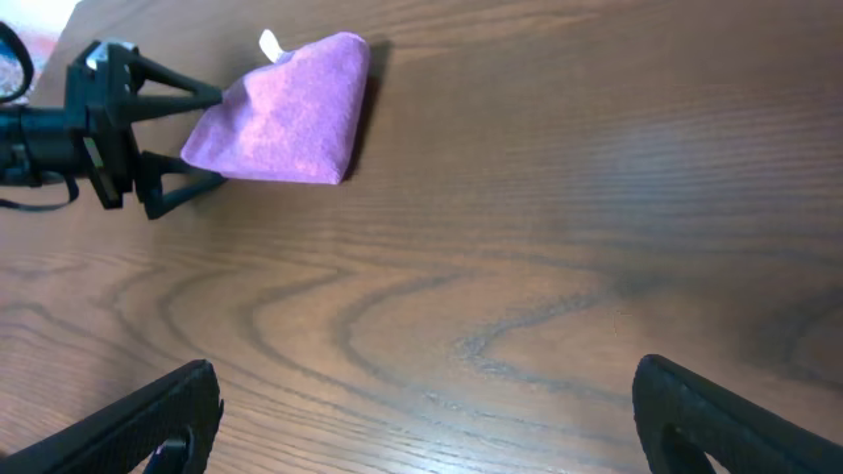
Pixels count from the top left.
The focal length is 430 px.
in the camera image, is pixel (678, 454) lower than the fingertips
Yes.
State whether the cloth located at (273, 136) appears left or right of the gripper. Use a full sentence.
The cloth located at (273, 136) is positioned to the gripper's left.
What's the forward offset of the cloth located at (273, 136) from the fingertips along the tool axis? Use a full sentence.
Along the gripper's pointing direction, the cloth located at (273, 136) lies ahead of the fingertips by 26.1 centimeters.
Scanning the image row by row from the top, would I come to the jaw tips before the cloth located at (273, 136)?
No.
